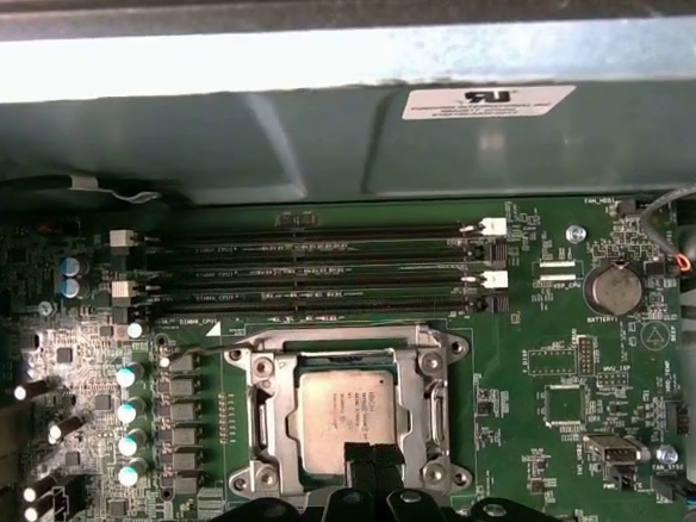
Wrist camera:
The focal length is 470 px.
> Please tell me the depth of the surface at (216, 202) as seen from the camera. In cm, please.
That's 20.1 cm.
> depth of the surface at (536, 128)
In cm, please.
Around 11.0 cm.
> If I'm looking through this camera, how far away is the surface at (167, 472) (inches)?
The surface at (167, 472) sits about 7.8 in away.
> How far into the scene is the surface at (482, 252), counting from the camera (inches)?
I'd estimate 7.5 in.
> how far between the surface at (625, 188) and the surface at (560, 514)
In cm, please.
The distance is about 14.0 cm.
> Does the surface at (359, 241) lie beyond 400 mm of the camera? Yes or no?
No
